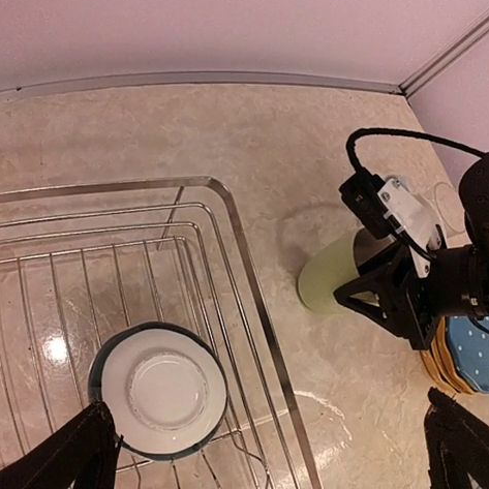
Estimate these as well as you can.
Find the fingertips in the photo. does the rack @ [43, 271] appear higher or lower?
In the photo, the rack @ [43, 271] appears higher than the fingertips.

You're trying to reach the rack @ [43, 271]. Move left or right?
Left for the rack.

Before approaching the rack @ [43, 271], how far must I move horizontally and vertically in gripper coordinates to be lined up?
You'd move 204 mm left and 67 mm down.

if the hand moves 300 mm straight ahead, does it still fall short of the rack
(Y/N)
N

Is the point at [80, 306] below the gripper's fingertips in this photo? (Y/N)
N.

